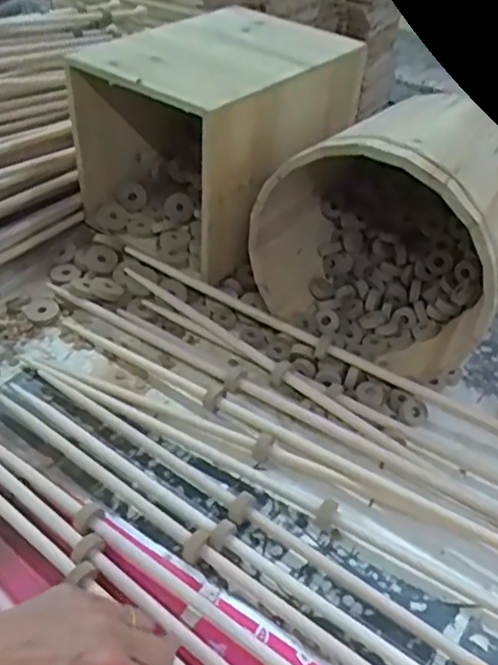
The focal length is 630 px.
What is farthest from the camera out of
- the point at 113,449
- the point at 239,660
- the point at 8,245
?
the point at 8,245

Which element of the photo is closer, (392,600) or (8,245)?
(392,600)

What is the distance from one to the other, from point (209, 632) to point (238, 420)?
190 millimetres

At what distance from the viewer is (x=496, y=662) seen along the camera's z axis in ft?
1.401

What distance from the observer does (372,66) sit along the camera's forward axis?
5.600 feet

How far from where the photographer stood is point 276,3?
1265 mm

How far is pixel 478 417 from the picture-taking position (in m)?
0.588

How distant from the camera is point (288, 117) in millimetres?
656

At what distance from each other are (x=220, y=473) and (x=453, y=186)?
11.64 inches

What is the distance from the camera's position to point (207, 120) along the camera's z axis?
1.820 ft

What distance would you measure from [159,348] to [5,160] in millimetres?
265

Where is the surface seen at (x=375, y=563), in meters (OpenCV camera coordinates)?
(0.098, 0.178, 0.480)

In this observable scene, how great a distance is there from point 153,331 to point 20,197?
218mm

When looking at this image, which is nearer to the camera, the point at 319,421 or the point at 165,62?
the point at 319,421

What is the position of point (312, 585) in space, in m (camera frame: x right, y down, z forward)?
(0.047, 0.189, 0.465)

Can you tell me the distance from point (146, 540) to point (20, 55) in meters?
0.578

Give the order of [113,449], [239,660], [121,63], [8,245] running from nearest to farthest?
[239,660]
[113,449]
[121,63]
[8,245]

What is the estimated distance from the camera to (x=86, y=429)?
1.852 ft

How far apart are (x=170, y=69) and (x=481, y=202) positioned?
320 mm

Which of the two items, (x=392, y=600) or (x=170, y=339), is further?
(x=170, y=339)

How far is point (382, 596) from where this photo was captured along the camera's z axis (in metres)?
0.459

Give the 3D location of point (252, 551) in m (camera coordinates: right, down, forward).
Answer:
(0.003, 0.169, 0.479)

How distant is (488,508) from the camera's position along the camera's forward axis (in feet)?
1.570
